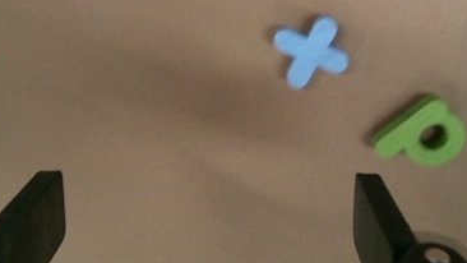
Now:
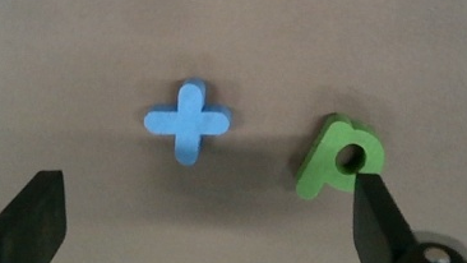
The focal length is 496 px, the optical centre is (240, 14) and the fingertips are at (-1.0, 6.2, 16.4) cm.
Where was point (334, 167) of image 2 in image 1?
[417, 139]
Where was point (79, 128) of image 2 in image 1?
[212, 22]
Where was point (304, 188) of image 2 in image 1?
[382, 147]
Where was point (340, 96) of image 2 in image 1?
[443, 80]
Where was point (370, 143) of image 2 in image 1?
[456, 129]
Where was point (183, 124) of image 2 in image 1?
[307, 51]
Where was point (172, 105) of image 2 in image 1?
[304, 32]
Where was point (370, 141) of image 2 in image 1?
[457, 127]
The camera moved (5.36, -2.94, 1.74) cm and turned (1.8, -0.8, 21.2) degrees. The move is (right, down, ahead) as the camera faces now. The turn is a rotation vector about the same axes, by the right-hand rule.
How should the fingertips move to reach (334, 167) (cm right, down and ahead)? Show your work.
In image 1: (417, 139)
Lens distortion: small
With the camera's turn undone = (417, 139) rotated by (-1.8, 0.8, -21.2) degrees = (462, 81)
Parallax in x = 462 - 334 = 128 px
Pixels from centre = 462 - 240 = 222 px
Depth = (focal length * move right - pixels from centre * move ahead) / parallax = (496 * 5.36 - 222 * 1.74) / 128 = (2658.56 - 386.28) / 128 = 2272.28 / 128 = 17.8 cm
Right of the camera = (x - centre x) * depth / focal length = (334 - 240) * 17.8 / 496 = 3.4 cm
Down from the camera = (y - centre y) * depth / focal length = (167 - 14) * 17.8 / 496 = 5.5 cm
From the fingertips = (right, down, depth) - fingertips = (3.4, 5.5, 17.8) - (-1.0, 6.2, 16.4) = (4.4, -0.7, 1.4) cm
Between the fingers? maybe
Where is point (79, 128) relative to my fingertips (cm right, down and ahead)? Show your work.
In image 1: (212, 22)
Lens distortion: small
With the camera's turn undone = (212, 22) rotated by (-1.8, 0.8, -21.2) degrees = (226, 46)
Parallax in x = 226 - 79 = 147 px
Pixels from centre = 226 - 240 = -14 px
Depth = (focal length * move right - pixels from centre * move ahead) / parallax = (496 * 5.36 - (-14) * 1.74) / 147 = (2658.56 - (-24.36)) / 147 = 2682.92 / 147 = 18.3 cm
Right of the camera = (x - centre x) * depth / focal length = (79 - 240) * 18.3 / 496 = -5.9 cm
Down from the camera = (y - centre y) * depth / focal length = (128 - 14) * 18.3 / 496 = 4.2 cm
From the fingertips = (right, down, depth) - fingertips = (-5.9, 4.2, 18.3) - (-1.0, 6.2, 16.4) = (-4.9, -2.0, 1.9) cm
Between the fingers? no
